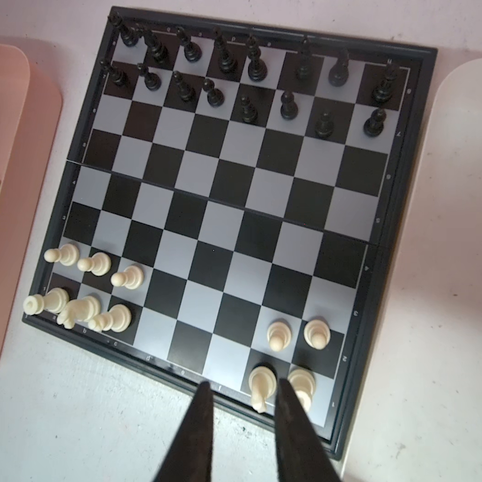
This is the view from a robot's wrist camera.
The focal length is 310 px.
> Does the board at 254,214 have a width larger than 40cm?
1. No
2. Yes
1.
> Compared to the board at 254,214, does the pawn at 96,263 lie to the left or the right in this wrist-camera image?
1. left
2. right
1.
